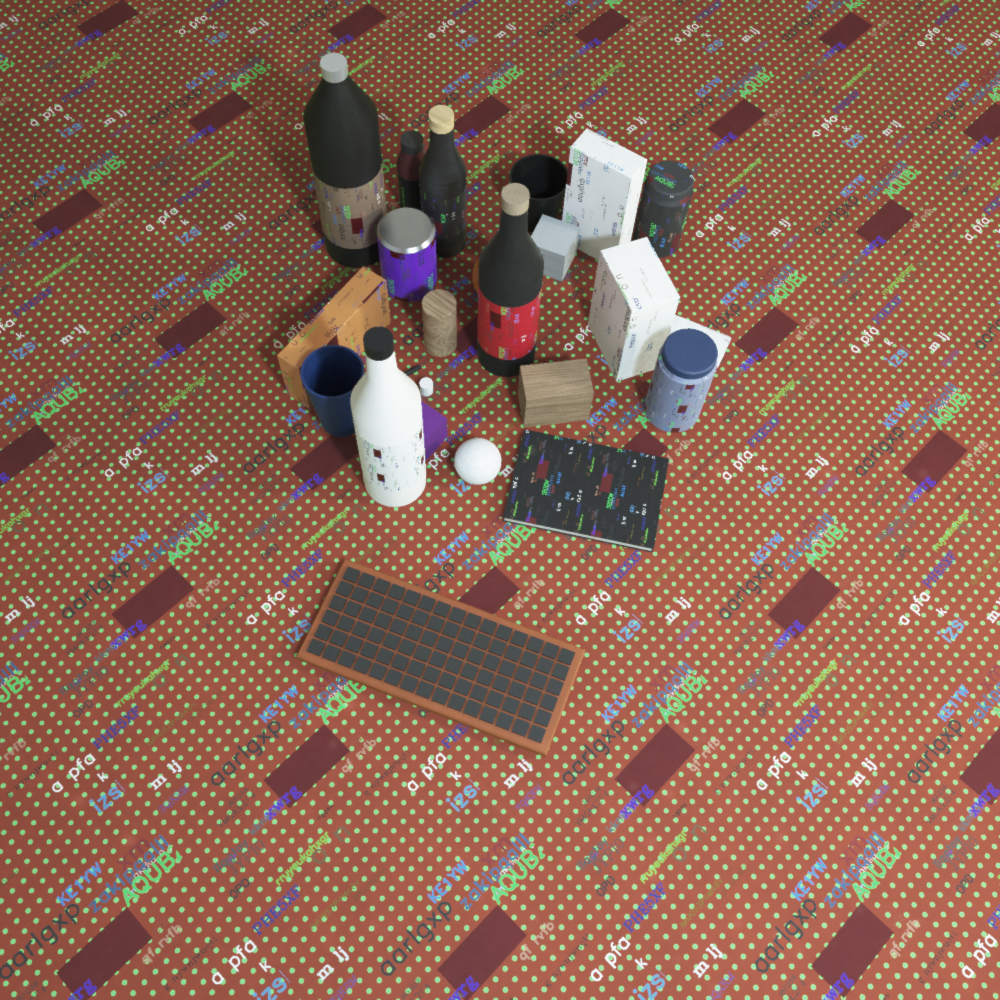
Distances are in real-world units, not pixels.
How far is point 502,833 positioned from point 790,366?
706mm

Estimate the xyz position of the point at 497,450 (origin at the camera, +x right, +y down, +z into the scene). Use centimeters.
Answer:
(-0.3, -6.0, 134.1)

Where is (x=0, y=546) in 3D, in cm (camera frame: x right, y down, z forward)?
(-59.0, 5.5, 131.3)

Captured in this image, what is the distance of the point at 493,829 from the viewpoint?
1185 millimetres

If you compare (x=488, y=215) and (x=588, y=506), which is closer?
(x=588, y=506)

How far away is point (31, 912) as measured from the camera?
1.136 metres

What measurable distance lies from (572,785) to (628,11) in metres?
1.209

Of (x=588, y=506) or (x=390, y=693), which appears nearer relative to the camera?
(x=390, y=693)

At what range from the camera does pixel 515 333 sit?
1.352 m

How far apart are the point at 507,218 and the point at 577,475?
33.0 centimetres

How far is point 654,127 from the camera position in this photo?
1637 millimetres

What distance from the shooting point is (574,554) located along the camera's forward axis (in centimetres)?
133.0

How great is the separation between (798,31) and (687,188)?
512 mm

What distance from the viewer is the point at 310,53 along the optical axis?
1.685 m

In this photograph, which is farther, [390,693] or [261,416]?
[261,416]

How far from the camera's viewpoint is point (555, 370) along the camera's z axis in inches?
53.80

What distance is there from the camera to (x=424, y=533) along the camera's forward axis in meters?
1.336
